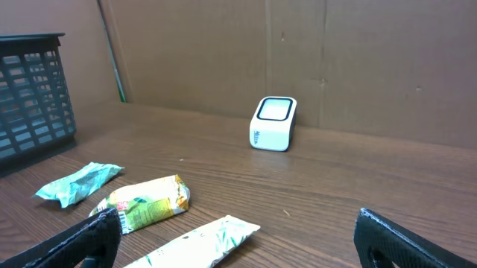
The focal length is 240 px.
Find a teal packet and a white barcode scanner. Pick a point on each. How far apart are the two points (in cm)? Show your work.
Teal packet: at (70, 189), depth ≈ 40.7 cm
White barcode scanner: at (272, 123), depth ≈ 52.3 cm
Difference in the image plane ≈ 37.8 cm
Depth difference = 52.3 - 40.7 = 11.6 cm
Total distance = √(difference in the image plane² + depth difference²) = √(37.8² + 11.6²) = 39.5 cm
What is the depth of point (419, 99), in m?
0.50
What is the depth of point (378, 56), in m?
0.51
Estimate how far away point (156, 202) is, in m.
0.35
